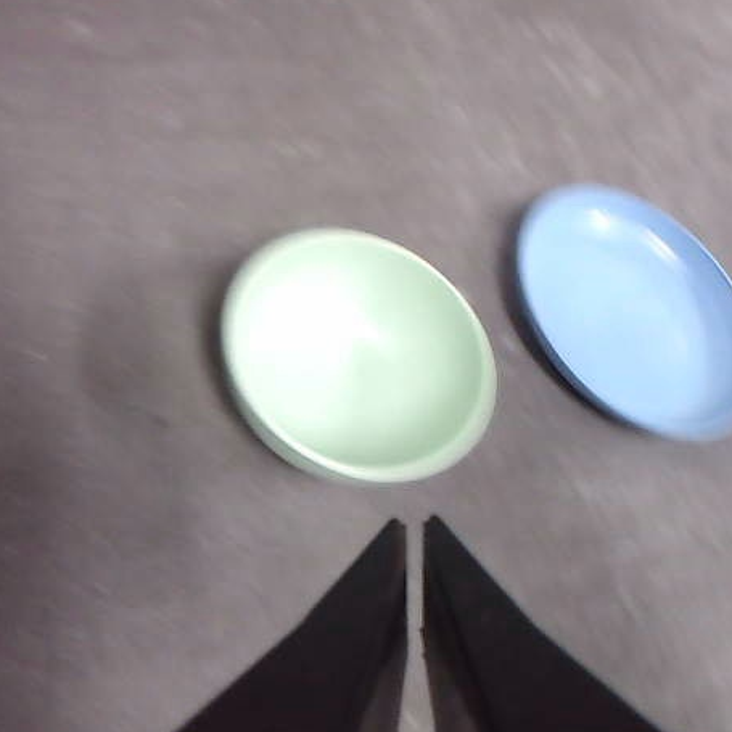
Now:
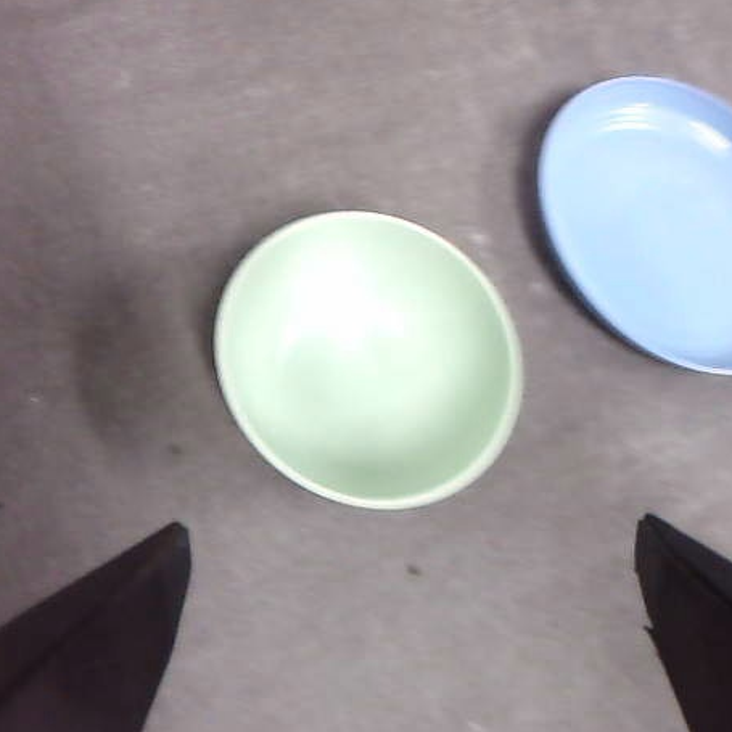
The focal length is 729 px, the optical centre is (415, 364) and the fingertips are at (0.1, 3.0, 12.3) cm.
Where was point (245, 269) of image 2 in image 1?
[262, 260]
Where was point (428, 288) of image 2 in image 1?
[417, 313]
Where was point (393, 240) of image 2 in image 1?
[393, 264]
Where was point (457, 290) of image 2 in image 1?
[443, 314]
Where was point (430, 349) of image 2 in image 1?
[411, 366]
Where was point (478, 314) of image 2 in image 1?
[459, 338]
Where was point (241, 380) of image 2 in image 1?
[241, 355]
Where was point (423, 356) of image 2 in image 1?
[405, 371]
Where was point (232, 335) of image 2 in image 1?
[242, 315]
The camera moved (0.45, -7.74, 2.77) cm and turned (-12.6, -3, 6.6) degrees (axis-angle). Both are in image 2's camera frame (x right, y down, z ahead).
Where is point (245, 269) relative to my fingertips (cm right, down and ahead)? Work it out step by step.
In image 1: (262, 260)
Lens distortion: small
Without the rotation = (262, 260) rotated by (12.6, 3, -6.6) degrees = (273, 108)
Shift in y = 108 - 269 = -161 px
Pixels from centre = 108 - 364 = -256 px
Depth = (focal length * move down - pixels from centre * move ahead) / shift = (729 * (-7.74) - (-256) * 2.77) / (-161) = (-5642.46 - (-709.12)) / (-161) = -4933.34 / (-161) = 30.6 cm
Right of the camera = (x - centre x) * depth / focal length = (245 - 415) * 30.6 / 729 = -7.1 cm
Down from the camera = (y - centre y) * depth / focal length = (269 - 364) * 30.6 / 729 = -4.0 cm
From the fingertips = (right, down, depth) - fingertips = (-7.1, -4.0, 30.6) - (0.1, 3.0, 12.3) = (-7.2, -7.0, 18.3) cm
Between the fingers? no
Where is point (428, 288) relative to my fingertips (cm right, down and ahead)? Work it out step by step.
In image 1: (417, 313)
Lens distortion: small
Without the rotation = (417, 313) rotated by (12.6, 3, -6.6) degrees = (440, 145)
Shift in y = 145 - 288 = -143 px
Pixels from centre = 145 - 364 = -219 px
Depth = (focal length * move down - pixels from centre * move ahead) / shift = (729 * (-7.74) - (-219) * 2.77) / (-143) = (-5642.46 - (-606.63)) / (-143) = -5035.83 / (-143) = 35.2 cm
Right of the camera = (x - centre x) * depth / focal length = (428 - 415) * 35.2 / 729 = 0.6 cm
Down from the camera = (y - centre y) * depth / focal length = (288 - 364) * 35.2 / 729 = -3.7 cm
From the fingertips = (right, down, depth) - fingertips = (0.6, -3.7, 35.2) - (0.1, 3.0, 12.3) = (0.5, -6.7, 22.9) cm
Between the fingers? no
